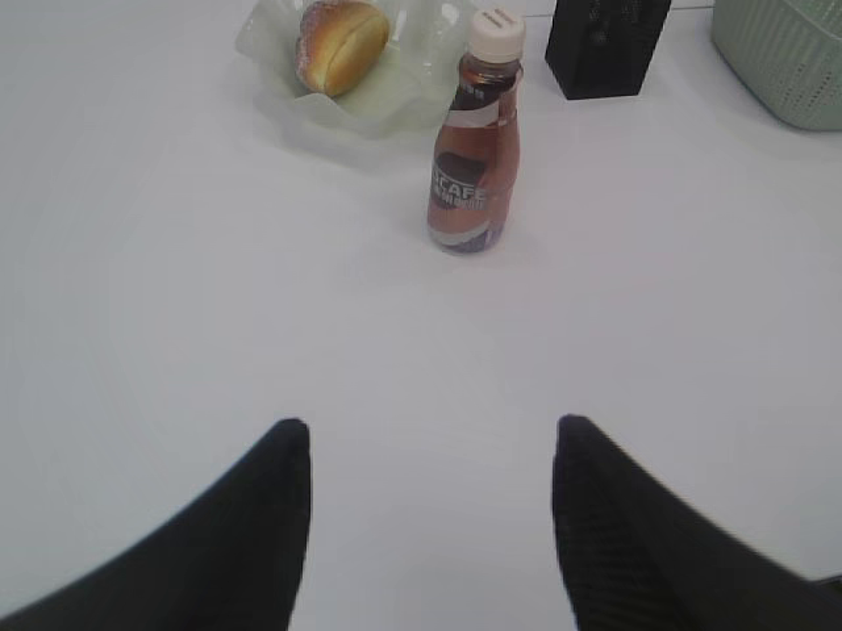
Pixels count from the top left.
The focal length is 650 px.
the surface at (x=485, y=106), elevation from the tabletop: 11.3 centimeters.
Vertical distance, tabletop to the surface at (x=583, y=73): 2.7 centimeters.
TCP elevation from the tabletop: 21.5 centimeters.
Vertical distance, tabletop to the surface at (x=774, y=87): 3.0 centimeters.
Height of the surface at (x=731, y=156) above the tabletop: 0.0 centimeters.
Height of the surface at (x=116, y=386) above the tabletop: 0.0 centimeters.
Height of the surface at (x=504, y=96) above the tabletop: 11.9 centimeters.
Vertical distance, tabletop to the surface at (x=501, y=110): 11.1 centimeters.
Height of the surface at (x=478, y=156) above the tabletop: 8.4 centimeters.
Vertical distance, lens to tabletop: 32.8 centimeters.
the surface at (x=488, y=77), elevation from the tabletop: 13.1 centimeters.
